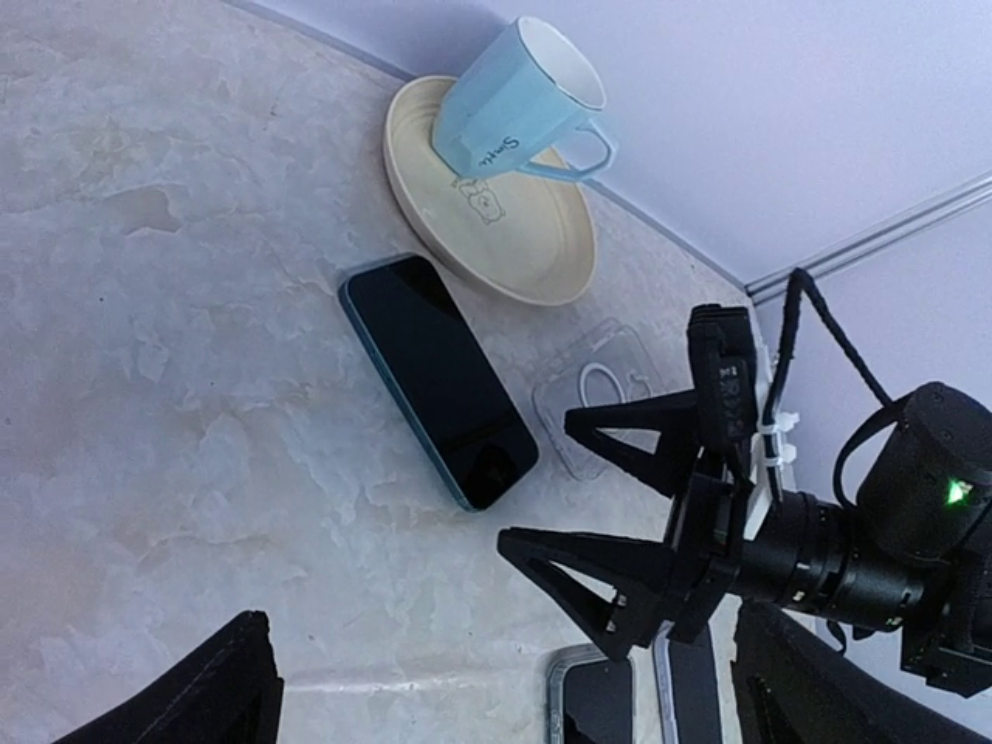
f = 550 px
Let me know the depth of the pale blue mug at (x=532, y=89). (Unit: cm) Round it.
30

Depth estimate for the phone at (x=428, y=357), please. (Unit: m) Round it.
0.30

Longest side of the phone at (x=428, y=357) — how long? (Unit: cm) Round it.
15

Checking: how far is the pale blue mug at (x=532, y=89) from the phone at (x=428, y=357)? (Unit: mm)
174

